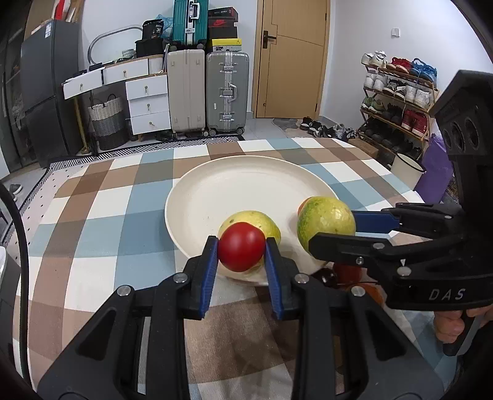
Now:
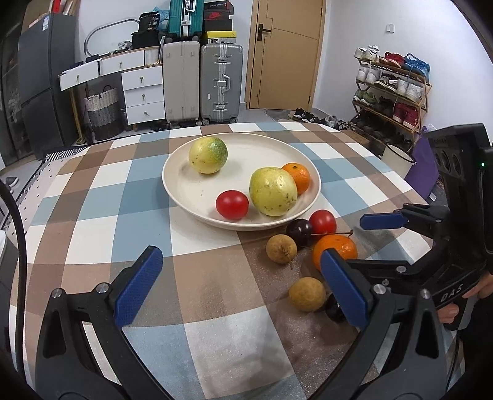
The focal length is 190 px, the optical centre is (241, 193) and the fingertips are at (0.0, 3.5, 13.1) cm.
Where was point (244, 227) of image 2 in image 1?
[251, 281]
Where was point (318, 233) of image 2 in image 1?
[344, 283]
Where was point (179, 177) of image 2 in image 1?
[185, 211]
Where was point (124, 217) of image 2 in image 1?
[125, 259]
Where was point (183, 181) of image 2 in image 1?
[189, 216]
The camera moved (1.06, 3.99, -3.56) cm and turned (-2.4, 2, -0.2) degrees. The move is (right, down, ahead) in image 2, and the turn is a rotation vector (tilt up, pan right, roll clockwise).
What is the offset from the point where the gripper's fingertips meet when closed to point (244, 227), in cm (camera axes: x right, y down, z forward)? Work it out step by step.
Match in image 1: (251, 281)
Lens distortion: too large to triangulate
Depth by eye ≈ 19.5 cm
Right of the camera = (x − centre x) × depth ÷ focal length = (244 − 241) × 19.5 ÷ 190 = 0.3 cm
Down from the camera = (y − centre y) × depth ÷ focal length = (227 − 193) × 19.5 ÷ 190 = 3.5 cm
Offset = (right, down, depth) − fingertips = (0.3, 3.5, 19.5) − (0.0, 3.5, 13.1) = (0.3, 0.0, 6.4) cm
Between the fingers? no
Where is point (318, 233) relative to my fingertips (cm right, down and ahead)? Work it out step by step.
Match in image 1: (344, 283)
Lens distortion: too large to triangulate
Depth by eye ≈ 20.7 cm
Right of the camera ≈ 9.1 cm
Down from the camera ≈ 4.7 cm
Offset = (right, down, depth) − fingertips = (9.1, 4.7, 20.7) − (0.0, 3.5, 13.1) = (9.1, 1.2, 7.6) cm
Between the fingers? no
